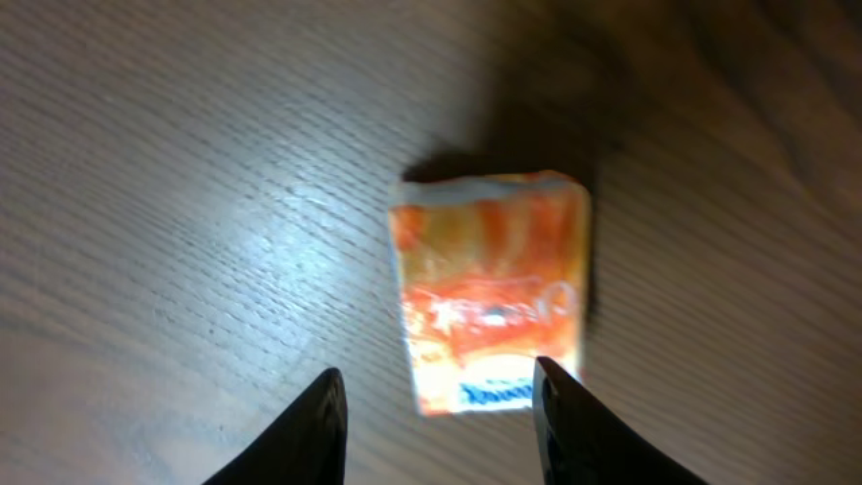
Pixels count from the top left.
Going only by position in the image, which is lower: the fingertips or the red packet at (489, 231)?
In the image, the fingertips appear lower than the red packet at (489, 231).
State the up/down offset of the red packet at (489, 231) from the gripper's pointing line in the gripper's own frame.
2.5 centimeters up in the wrist view.
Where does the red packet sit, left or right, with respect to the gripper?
Right, that's it.
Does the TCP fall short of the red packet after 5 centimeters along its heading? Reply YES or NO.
NO.
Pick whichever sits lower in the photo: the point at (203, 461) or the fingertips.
In the photo, the point at (203, 461) appears lower than the fingertips.
